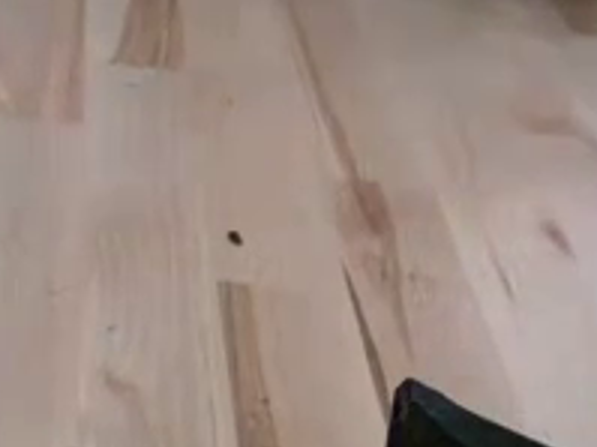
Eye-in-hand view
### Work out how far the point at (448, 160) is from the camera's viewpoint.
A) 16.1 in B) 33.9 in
A

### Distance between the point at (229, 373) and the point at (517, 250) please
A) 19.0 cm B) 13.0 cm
B

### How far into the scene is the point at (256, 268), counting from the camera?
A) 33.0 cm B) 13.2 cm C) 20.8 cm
A

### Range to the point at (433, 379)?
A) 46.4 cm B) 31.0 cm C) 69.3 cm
B

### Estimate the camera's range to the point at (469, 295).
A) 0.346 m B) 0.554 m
A

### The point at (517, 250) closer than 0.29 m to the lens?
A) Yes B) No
B

